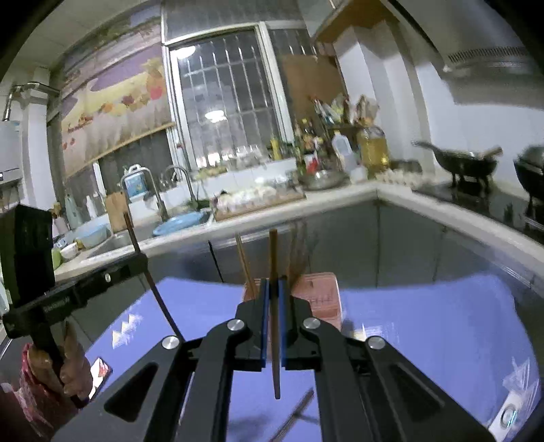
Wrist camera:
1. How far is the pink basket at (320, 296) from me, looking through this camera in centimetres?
36.7 cm
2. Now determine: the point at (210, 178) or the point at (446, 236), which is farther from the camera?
the point at (210, 178)
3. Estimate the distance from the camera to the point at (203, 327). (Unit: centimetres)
43.7 cm
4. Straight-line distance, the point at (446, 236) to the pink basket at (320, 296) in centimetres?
49.4 cm
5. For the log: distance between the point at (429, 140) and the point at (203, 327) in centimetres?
138.2 cm
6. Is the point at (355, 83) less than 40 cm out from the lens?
no
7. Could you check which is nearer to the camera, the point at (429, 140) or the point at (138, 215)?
the point at (429, 140)
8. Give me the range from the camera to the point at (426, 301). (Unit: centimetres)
35.7 cm
